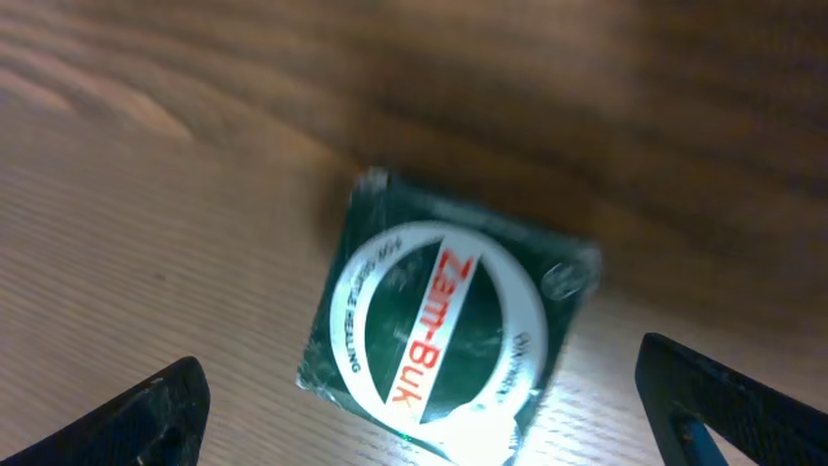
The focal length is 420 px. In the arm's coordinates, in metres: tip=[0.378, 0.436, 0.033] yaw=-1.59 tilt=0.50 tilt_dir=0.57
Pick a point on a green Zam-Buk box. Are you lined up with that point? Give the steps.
Green Zam-Buk box: at (445, 317)
Spot straight below the gripper: (424, 367)
Gap right in the image ≈ 0.006 m
Gap up in the image ≈ 0.013 m
Image right, in the arm's axes = (cos(yaw), sin(yaw)) = (cos(-1.59), sin(-1.59)) = (-0.019, -1.000)
Image up, in the arm's axes = (-sin(yaw), cos(yaw)) = (1.000, -0.019)
Move = gap right · image right + gap up · image up = 0.006 · (-0.019, -1.000) + 0.013 · (1.000, -0.019) = (0.013, -0.006) m
Target = tip + move = (0.378, 0.436) + (0.013, -0.006) = (0.391, 0.430) m
Distance to move = √(0.013² + (-0.006)²) = 0.014 m
Lined up (within 0.02 m)? 0.014 < 0.02, so yes
